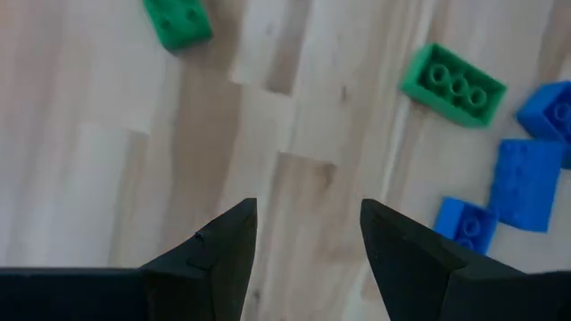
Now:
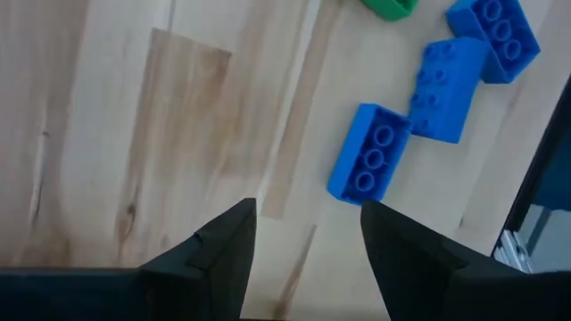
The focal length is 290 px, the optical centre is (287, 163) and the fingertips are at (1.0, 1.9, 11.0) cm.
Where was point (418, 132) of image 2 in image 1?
[504, 221]
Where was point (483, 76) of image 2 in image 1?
[561, 164]
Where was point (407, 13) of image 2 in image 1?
[486, 125]
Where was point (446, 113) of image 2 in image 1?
[532, 206]
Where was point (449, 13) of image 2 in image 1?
[520, 116]
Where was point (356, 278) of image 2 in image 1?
out of view
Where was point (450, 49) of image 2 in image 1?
[526, 150]
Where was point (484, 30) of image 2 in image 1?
[557, 129]
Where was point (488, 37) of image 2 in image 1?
[562, 133]
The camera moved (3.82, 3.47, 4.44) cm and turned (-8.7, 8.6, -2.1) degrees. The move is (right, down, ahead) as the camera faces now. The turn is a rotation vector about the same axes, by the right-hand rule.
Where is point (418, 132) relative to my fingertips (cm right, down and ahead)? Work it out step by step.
Match in image 1: (504, 221)
Lens distortion: small
With the camera's turn undone = (504, 221) rotated by (8.7, -8.6, 2.1) degrees = (438, 179)
Shift in y = 179 - 132 = 47 px
Pixels from centre = 179 - 163 = 16 px
Depth = (focal length * move down - pixels from centre * move ahead) / shift = (290 * 3.47 - 16 * 4.44) / 47 = (1006.3 - 71.04) / 47 = 935.26 / 47 = 19.9 cm
Right of the camera = (x - centre x) * depth / focal length = (418 - 287) * 19.9 / 290 = 9.0 cm
Down from the camera = (y - centre y) * depth / focal length = (132 - 163) * 19.9 / 290 = -2.1 cm
From the fingertips = (right, down, depth) - fingertips = (9.0, -2.1, 19.9) - (1.0, 1.9, 11.0) = (8.0, -4.0, 8.9) cm
Between the fingers? no
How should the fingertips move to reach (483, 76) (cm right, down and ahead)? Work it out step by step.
Match in image 1: (561, 164)
Lens distortion: small
With the camera's turn undone = (561, 164) rotated by (8.7, -8.6, 2.1) degrees = (491, 130)
Shift in y = 130 - 76 = 54 px
Pixels from centre = 130 - 163 = -33 px
Depth = (focal length * move down - pixels from centre * move ahead) / shift = (290 * 3.47 - (-33) * 4.44) / 54 = (1006.3 - (-146.52)) / 54 = 1152.82 / 54 = 21.3 cm
Right of the camera ~ 14.6 cm
Down from the camera ~ -6.5 cm
From the fingertips = (right, down, depth) - fingertips = (14.6, -6.5, 21.3) - (1.0, 1.9, 11.0) = (13.6, -8.4, 10.3) cm
Between the fingers? no
